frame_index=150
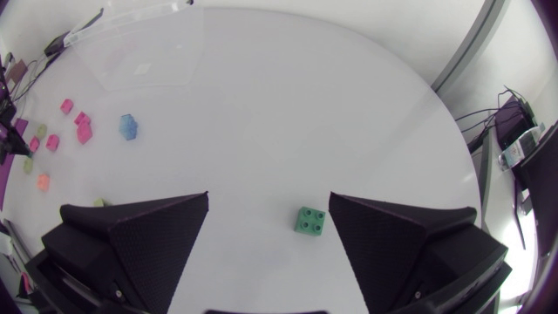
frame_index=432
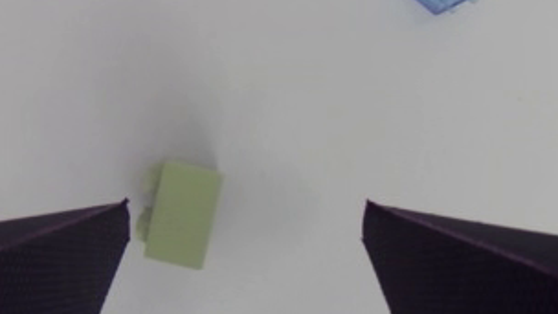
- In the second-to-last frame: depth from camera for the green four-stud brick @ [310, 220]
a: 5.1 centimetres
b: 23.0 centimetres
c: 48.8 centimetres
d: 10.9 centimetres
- b
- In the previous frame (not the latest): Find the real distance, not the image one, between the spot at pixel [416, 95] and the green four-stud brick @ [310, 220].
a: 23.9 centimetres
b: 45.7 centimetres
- b
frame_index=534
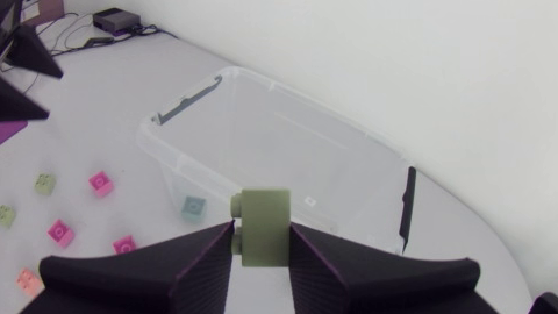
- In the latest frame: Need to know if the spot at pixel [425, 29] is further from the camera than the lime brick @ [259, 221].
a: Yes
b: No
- a
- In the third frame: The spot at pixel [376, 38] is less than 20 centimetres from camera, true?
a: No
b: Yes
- a
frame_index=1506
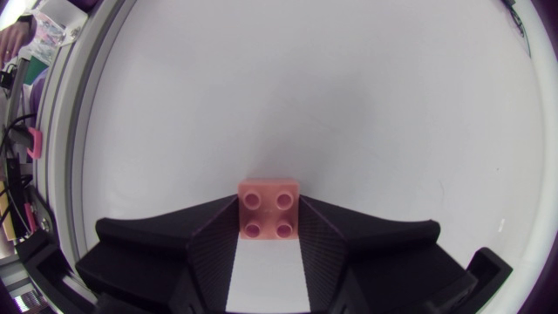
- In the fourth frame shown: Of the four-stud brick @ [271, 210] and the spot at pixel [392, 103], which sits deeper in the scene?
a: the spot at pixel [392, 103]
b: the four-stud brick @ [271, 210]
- a
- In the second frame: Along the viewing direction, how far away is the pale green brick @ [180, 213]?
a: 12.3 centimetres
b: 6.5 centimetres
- a
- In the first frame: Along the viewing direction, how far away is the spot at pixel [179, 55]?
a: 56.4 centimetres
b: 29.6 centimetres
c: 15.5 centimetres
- b
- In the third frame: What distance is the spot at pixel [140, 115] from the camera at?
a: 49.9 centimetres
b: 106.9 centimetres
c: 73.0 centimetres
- a
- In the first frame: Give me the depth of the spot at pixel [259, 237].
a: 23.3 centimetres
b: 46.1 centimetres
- a
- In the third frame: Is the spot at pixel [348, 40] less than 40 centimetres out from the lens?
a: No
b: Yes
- a
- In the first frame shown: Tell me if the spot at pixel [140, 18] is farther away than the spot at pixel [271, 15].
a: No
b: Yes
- a
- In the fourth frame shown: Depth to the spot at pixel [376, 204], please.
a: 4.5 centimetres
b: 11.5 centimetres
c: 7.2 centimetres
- b
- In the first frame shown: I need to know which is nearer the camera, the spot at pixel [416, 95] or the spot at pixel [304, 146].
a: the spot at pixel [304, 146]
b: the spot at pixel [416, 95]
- a
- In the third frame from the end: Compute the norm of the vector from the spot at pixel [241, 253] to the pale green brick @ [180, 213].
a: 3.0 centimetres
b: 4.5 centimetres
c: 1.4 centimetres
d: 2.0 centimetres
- b
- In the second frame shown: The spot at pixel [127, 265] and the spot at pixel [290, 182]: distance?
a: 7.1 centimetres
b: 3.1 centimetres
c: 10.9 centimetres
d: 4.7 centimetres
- a
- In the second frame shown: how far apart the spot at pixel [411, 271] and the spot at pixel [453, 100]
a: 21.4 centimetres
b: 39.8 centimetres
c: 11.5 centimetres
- c
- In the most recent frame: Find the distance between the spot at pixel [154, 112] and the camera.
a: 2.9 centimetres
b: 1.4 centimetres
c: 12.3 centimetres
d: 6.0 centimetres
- c
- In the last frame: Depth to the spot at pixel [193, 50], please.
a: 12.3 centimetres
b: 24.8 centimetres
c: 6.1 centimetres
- a
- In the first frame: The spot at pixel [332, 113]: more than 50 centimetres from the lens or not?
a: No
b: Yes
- a
